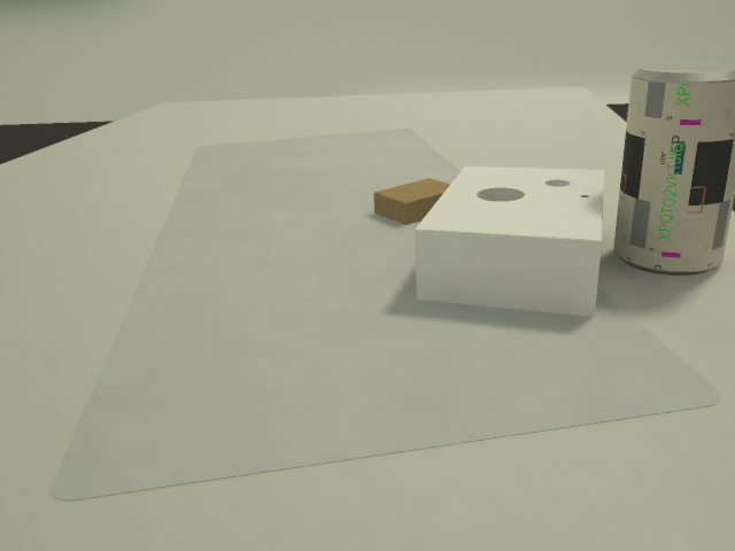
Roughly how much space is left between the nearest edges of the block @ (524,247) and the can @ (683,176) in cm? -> 1 cm
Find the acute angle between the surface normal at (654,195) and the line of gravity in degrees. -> 90°
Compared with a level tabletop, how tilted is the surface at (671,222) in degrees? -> 90°
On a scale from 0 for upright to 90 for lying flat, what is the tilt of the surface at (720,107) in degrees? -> 0°
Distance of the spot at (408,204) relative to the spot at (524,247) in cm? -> 17 cm
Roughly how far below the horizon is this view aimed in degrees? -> 24°
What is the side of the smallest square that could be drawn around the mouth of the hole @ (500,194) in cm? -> 3 cm
